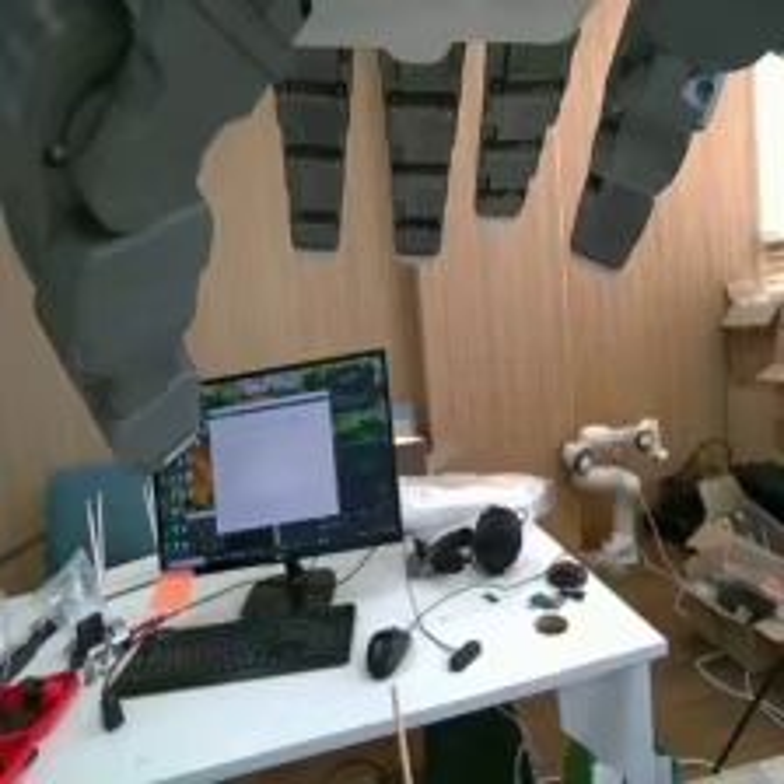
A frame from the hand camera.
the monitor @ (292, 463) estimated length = 536 mm.
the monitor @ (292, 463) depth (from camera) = 1067 mm.
